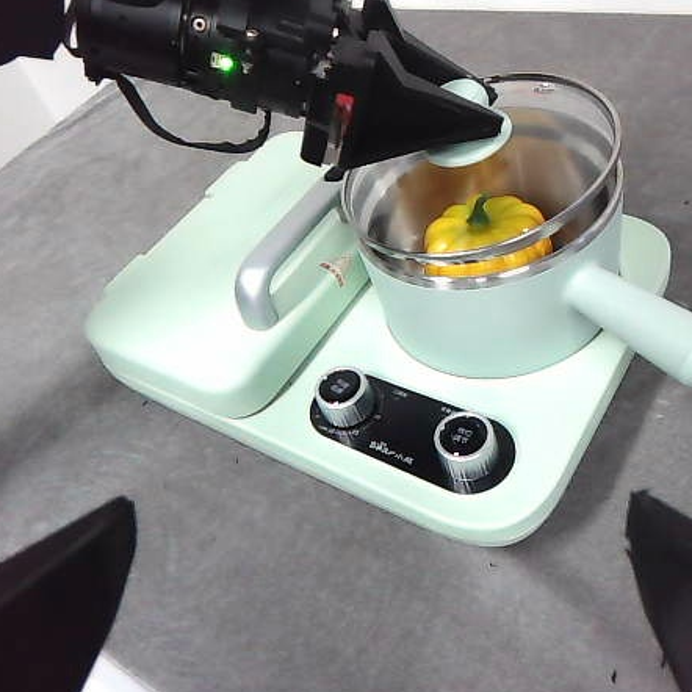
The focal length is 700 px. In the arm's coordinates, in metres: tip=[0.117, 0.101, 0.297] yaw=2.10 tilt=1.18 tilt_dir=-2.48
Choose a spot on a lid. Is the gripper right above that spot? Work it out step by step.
Lid: at (547, 124)
Spot straight below the gripper: below the picture
Gap right in the picture ≈ 0.065 m
Gap up in the picture ≈ 0.329 m
Picture right, in the arm's axes = (cos(yaw), sin(yaw)) = (cos(2.10), sin(2.10)) = (-0.505, 0.863)
Picture up, in the arm's axes = (-sin(yaw), cos(yaw)) = (-0.863, -0.505)
Move = gap right * picture right + gap up * picture up = 0.065 * (-0.505, 0.863) + 0.329 * (-0.863, -0.505) = (-0.317, -0.110) m
Goal = tip + move = (0.117, 0.101) + (-0.317, -0.110) = (-0.200, -0.009) m
Length of the move = sqrt((-0.317)^2 + (-0.110)^2) = 0.336 m
Lined up (within 0.02 m)? 0.336 >= 0.02, so no
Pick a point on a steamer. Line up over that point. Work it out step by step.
Steamer: at (492, 327)
Spot straight below the gripper: below the picture
Gap right in the picture ≈ 0.012 m
Gap up in the picture ≈ 0.218 m
Picture right, in the arm's axes = (cos(yaw), sin(yaw)) = (cos(2.10), sin(2.10)) = (-0.505, 0.863)
Picture up, in the arm's axes = (-sin(yaw), cos(yaw)) = (-0.863, -0.505)
Move = gap right * picture right + gap up * picture up = 0.012 * (-0.505, 0.863) + 0.218 * (-0.863, -0.505) = (-0.194, -0.100) m
Goal = tip + move = (0.117, 0.101) + (-0.194, -0.100) = (-0.077, 0.001) m
Length of the move = sqrt((-0.194)^2 + (-0.100)^2) = 0.218 m
Lined up before the move (within 0.02 m)? 0.218 >= 0.02, so no
